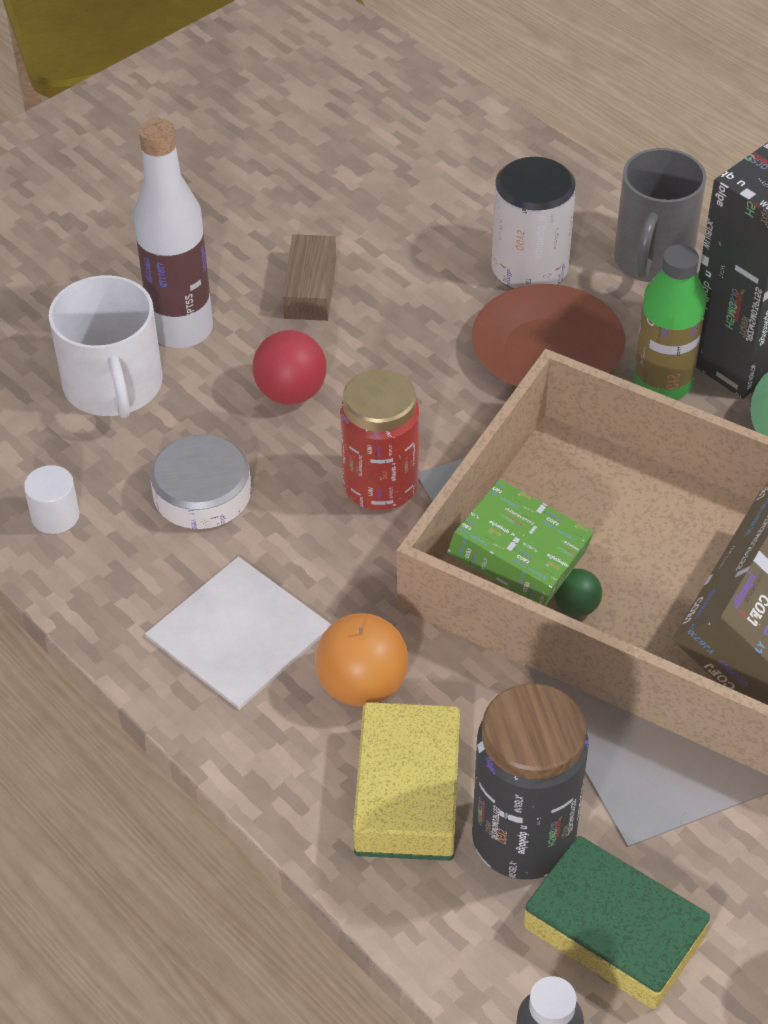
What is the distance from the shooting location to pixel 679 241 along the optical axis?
178.7cm

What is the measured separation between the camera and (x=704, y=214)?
2880 millimetres

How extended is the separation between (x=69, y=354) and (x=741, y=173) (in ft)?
1.957

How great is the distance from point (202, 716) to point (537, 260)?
1.837ft

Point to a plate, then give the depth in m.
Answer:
(546, 325), 1.781 m

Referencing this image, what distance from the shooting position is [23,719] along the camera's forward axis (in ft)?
7.553

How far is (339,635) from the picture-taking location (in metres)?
1.477

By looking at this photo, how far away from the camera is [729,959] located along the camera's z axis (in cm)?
136.9

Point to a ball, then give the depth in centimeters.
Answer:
(289, 367), 167.5 centimeters

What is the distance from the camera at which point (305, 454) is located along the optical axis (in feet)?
5.529

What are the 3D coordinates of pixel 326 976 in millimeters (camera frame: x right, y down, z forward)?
(-63, 507, 2083)

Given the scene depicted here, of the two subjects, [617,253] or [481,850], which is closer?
[481,850]

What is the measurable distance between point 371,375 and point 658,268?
0.370m

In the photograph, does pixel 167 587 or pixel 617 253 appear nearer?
pixel 167 587

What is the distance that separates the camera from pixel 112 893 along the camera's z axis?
7.054ft

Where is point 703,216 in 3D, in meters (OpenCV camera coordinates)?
(0.482, -0.446, 2.877)

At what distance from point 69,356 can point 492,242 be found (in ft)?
1.389

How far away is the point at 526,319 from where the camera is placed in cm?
178.5

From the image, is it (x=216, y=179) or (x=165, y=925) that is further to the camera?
(x=165, y=925)
